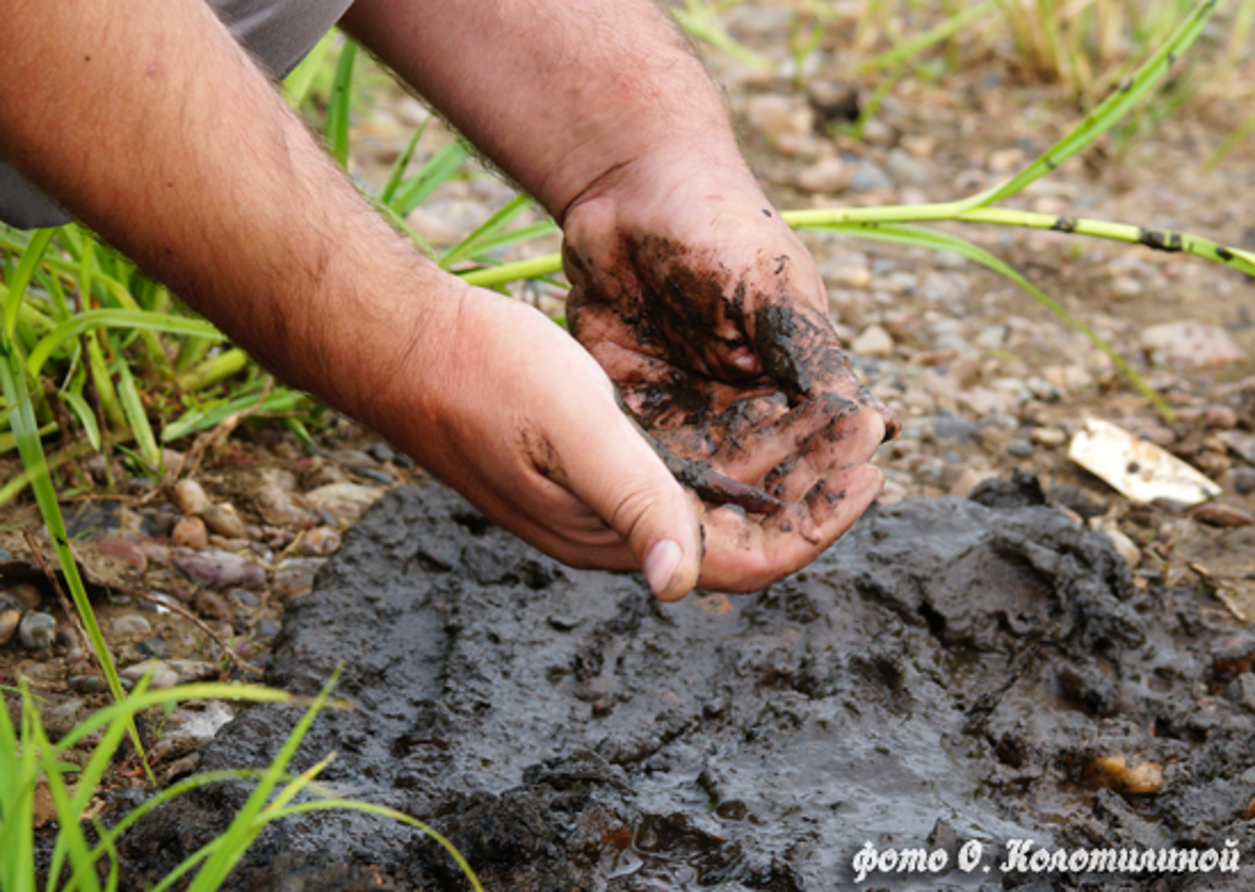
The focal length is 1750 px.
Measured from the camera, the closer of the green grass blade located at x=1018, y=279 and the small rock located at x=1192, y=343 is the green grass blade.
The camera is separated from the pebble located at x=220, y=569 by 62.9 cm.
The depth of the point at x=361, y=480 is 70.4 cm.
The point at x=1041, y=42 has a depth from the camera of 115.8 cm.
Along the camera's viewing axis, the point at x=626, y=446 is 50.1 cm out.
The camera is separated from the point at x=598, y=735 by 56.7 cm.
